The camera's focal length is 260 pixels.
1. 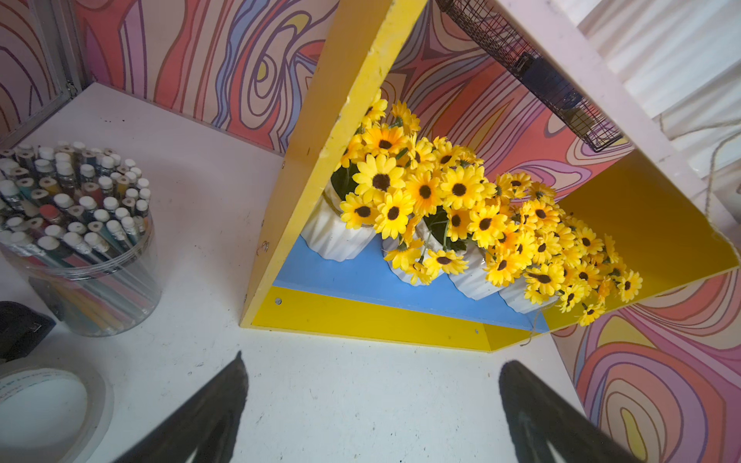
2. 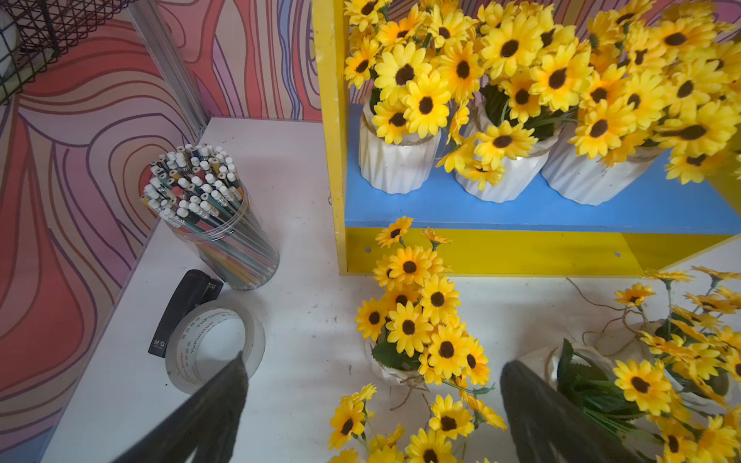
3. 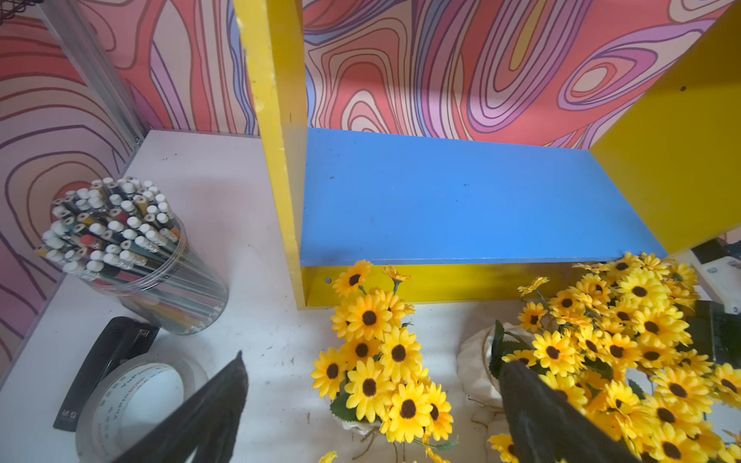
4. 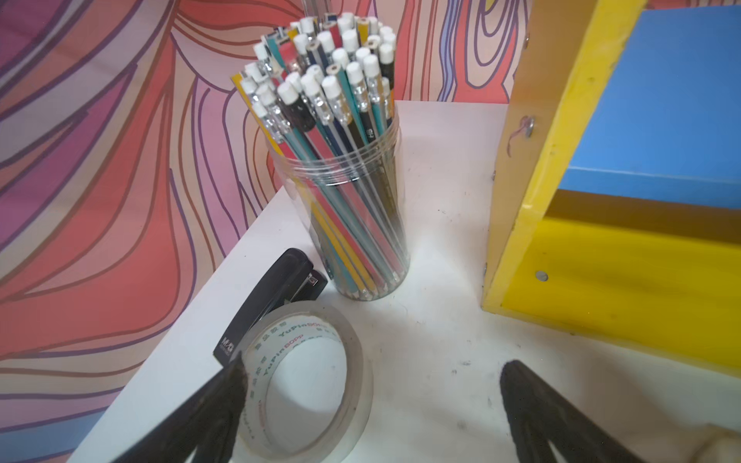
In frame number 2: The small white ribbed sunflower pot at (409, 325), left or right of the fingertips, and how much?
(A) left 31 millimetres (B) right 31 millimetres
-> (B)
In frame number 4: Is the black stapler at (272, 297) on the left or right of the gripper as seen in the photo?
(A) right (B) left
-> (B)
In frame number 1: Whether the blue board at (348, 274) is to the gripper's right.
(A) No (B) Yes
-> (A)
